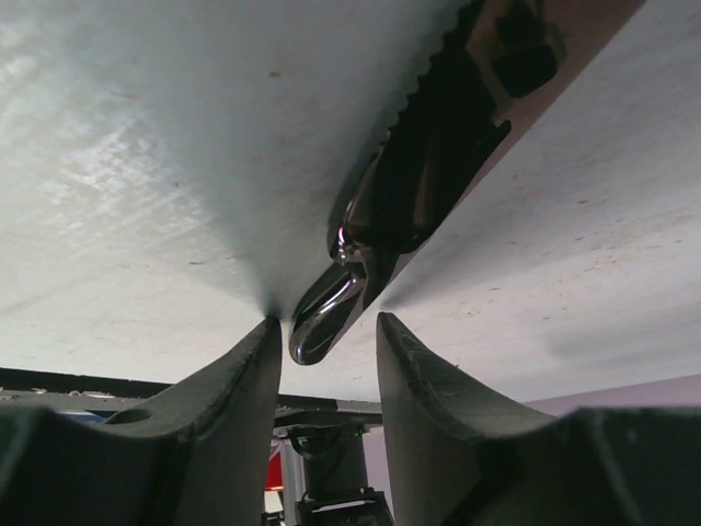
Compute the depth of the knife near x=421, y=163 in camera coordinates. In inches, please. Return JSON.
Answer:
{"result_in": 2.9}
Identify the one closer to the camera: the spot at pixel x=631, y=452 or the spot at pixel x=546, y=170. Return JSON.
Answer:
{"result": "spot at pixel x=631, y=452"}
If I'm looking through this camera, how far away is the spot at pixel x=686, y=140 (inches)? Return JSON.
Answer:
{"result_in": 3.3}
